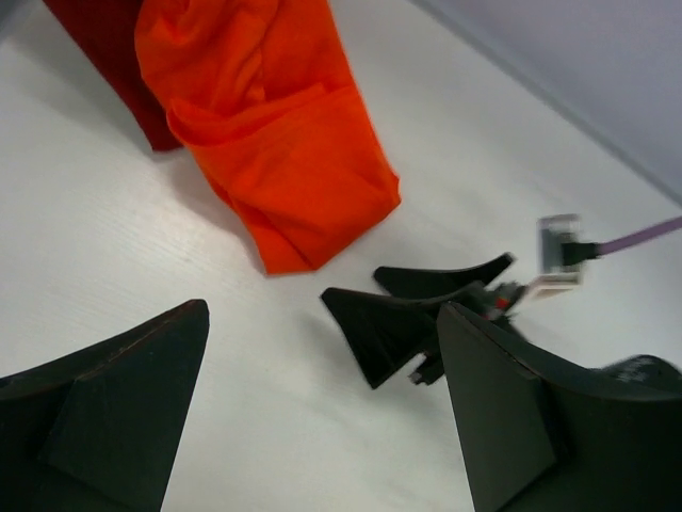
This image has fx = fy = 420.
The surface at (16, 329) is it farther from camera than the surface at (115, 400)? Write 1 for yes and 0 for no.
1

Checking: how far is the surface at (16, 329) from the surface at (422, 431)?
~343 mm

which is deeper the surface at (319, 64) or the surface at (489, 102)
The surface at (489, 102)

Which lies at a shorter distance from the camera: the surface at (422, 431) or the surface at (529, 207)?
The surface at (422, 431)

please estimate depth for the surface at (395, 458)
~377 mm

